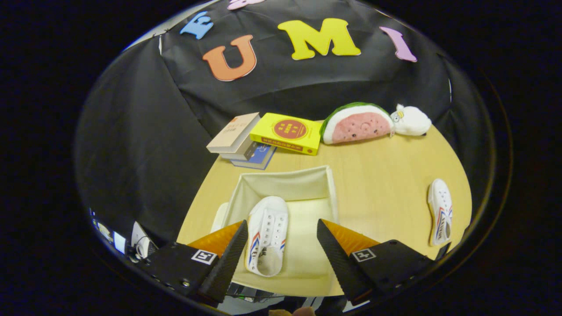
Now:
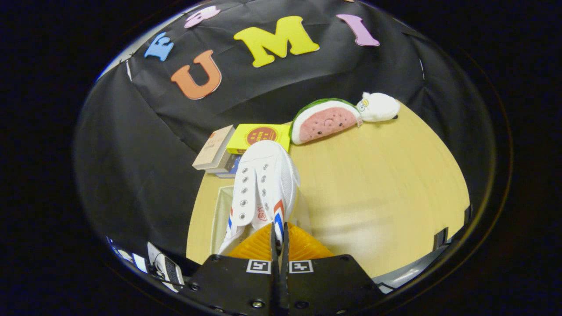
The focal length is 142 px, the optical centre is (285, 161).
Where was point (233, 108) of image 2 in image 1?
[262, 96]
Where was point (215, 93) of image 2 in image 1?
[246, 78]
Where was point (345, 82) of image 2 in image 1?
[380, 91]
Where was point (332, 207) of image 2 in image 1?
[358, 212]
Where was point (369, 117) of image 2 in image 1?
[402, 130]
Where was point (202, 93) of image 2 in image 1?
[232, 76]
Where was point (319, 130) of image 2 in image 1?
[354, 133]
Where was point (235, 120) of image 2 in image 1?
[261, 108]
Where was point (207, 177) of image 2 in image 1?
[219, 162]
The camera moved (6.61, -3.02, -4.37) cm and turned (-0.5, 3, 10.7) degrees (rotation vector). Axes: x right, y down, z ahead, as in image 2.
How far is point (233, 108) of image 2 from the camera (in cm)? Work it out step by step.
In image 1: (262, 96)
Lens distortion: too large to triangulate
Depth ≈ 73.6 cm
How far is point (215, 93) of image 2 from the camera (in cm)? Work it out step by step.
In image 1: (246, 78)
Lens distortion: too large to triangulate
Depth ≈ 65.5 cm
